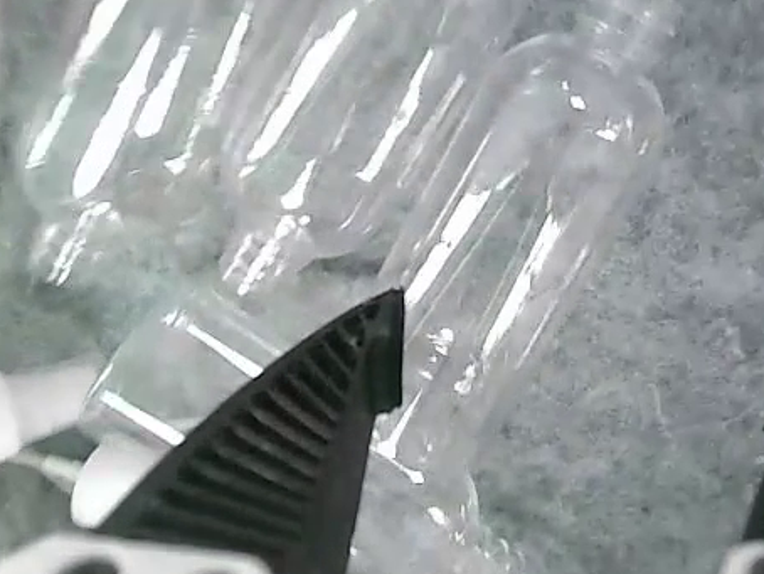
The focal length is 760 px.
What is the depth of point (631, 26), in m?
0.18
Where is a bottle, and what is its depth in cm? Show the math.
Pixel: (502, 241)
Edge pixels: (433, 175), (593, 262)
Size in pixels = √((593 − 433)² + (262 − 175)²) = 182 px
Real size ≈ 4.5 cm
Distance = focal length × real size ÷ size in pixels = 760 × 4.5 ÷ 182 = 18.8 cm
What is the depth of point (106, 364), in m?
0.21
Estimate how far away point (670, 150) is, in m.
0.18
